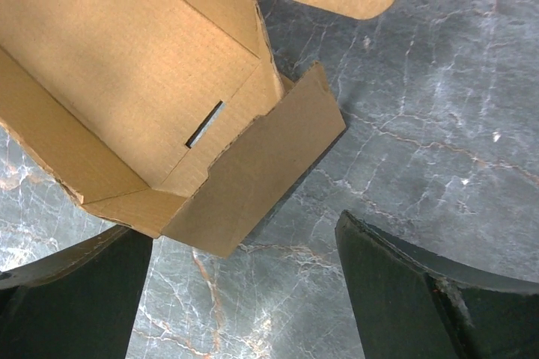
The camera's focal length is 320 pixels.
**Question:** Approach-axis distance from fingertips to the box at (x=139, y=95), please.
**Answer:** 6.6 cm ahead.

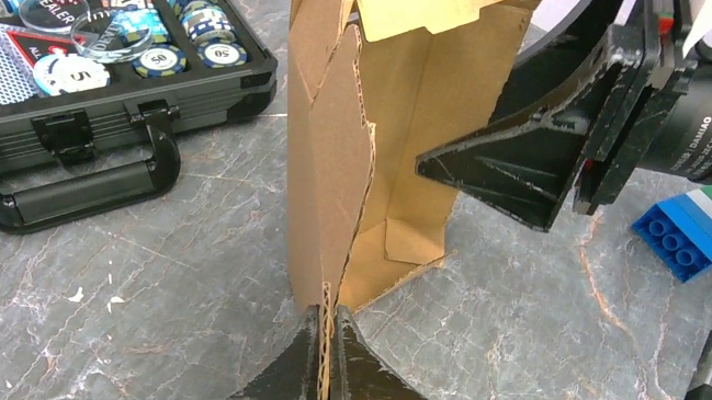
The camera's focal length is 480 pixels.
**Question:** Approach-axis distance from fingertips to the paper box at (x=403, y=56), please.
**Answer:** 16.0 cm ahead.

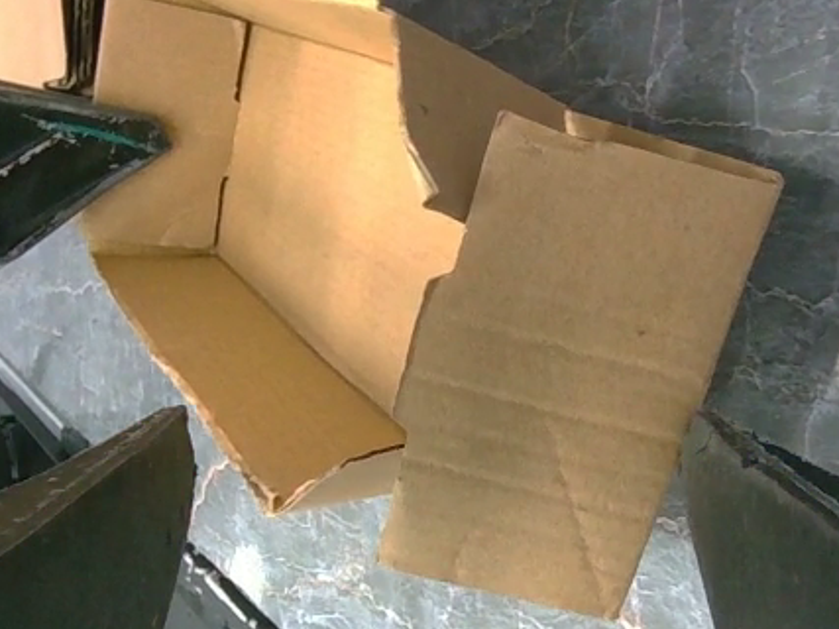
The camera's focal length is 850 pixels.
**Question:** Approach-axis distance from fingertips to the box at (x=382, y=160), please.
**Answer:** 10.2 cm ahead.

